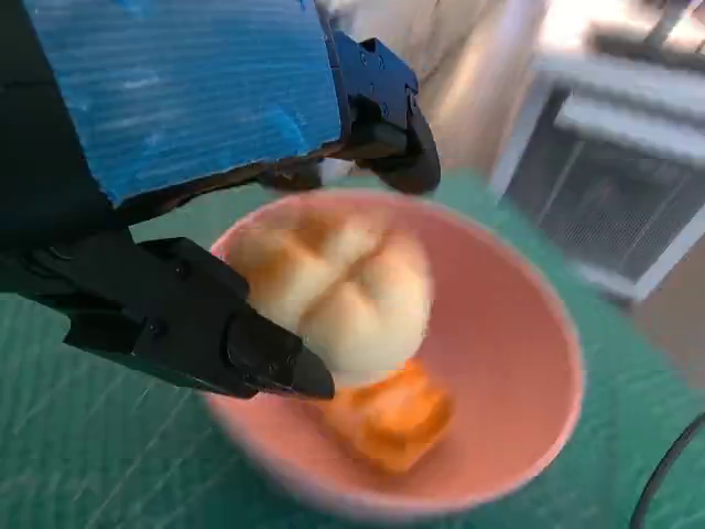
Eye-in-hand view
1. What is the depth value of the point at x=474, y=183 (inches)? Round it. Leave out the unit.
21
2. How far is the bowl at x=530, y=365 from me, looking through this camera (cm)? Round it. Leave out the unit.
24
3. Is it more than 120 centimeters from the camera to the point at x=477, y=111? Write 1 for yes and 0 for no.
1
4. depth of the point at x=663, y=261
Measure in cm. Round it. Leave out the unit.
101
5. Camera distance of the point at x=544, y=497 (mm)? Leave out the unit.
254
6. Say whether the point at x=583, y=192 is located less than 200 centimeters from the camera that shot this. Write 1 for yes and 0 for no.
1
